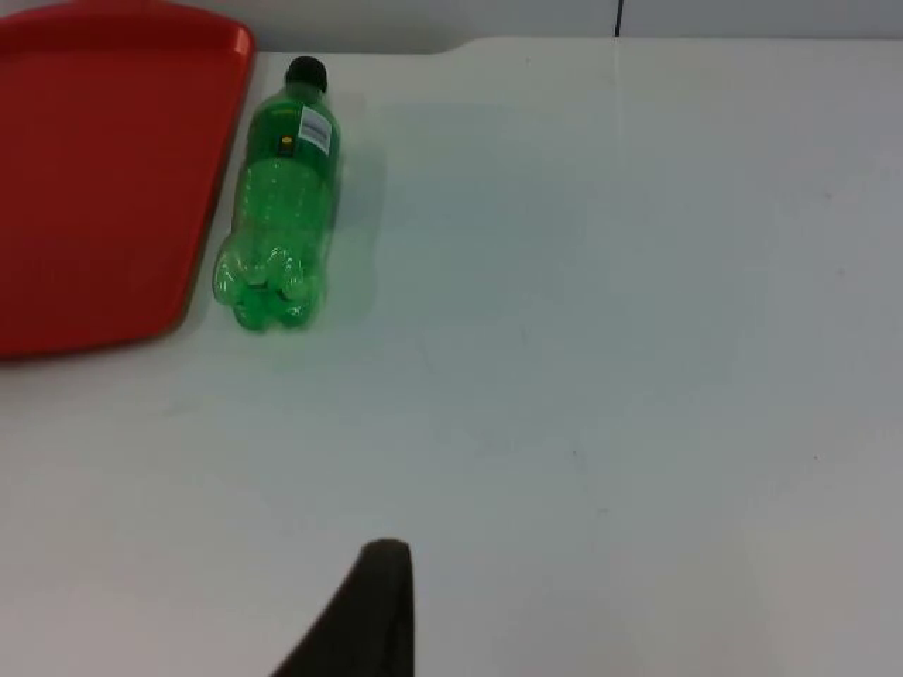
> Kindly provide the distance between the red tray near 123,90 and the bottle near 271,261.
About 11.4 inches.
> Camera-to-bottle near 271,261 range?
About 19.3 inches.
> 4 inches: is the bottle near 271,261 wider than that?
No.
